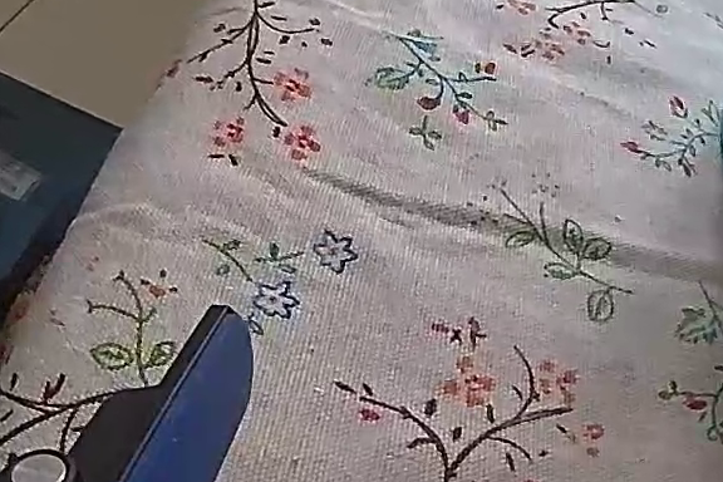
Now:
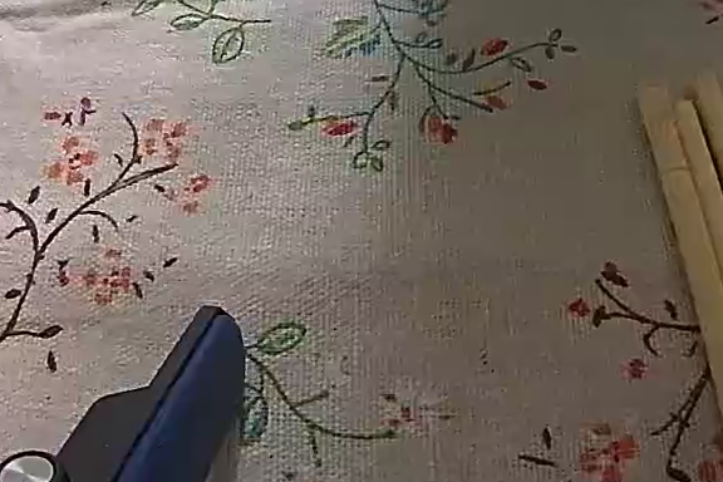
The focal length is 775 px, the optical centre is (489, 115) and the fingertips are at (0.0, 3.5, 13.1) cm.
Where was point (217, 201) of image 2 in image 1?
[613, 450]
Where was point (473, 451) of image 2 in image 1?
out of view
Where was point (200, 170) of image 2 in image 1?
[594, 419]
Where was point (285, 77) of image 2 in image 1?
[650, 349]
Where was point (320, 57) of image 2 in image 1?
[675, 337]
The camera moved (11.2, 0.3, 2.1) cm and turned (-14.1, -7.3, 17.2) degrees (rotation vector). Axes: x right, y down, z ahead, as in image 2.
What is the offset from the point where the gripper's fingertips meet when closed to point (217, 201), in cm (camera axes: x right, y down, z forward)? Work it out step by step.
Same point in image 1: (613, 450)
Lens distortion: large, but it has little effect on this depth
Corrected for the turn = (613, 450) rotated by (14.1, 7.3, -17.2) degrees = (768, 188)
Shift in x = 768 − 217 = 551 px
Pixels from centre = 768 − 489 = 279 px
Depth = (focal length × move right − pixels from centre × move ahead) / shift = (775 × 11.2 − 279 × 2.1) / 551 = (8680 − 585.9) / 551 = 8094.1 / 551 = 14.7 cm
Right of the camera ≈ -5.4 cm
Down from the camera ≈ 1.7 cm
Offset = (right, down, depth) − fingertips = (-5.4, 1.7, 14.7) − (0.0, 3.5, 13.1) = (-5.4, -1.8, 1.6) cm
Would closing now pinch that exact spot? no
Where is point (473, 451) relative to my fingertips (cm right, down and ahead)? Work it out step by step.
Same point in image 1: out of view, so can't triangulate
Estimated depth ≈ 11.6 cm
Right of the camera ≈ -0.2 cm
Down from the camera ≈ 5.4 cm
Offset = (right, down, depth) − fingertips = (-0.2, 5.4, 11.6) − (0.0, 3.5, 13.1) = (-0.2, 1.9, -1.5) cm
Would closing now pinch that exact spot? maybe
